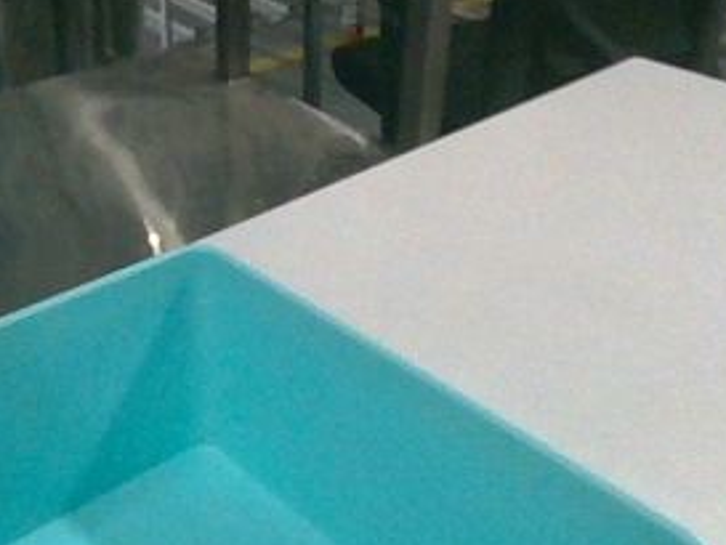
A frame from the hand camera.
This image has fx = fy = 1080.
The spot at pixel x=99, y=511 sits 44 cm from the camera.
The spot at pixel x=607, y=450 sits 51 cm from the camera.
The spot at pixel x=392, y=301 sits 61 cm from the camera.
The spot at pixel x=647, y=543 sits 32 cm from the camera.
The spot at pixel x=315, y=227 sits 68 cm from the camera.
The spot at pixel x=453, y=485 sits 37 cm from the camera.
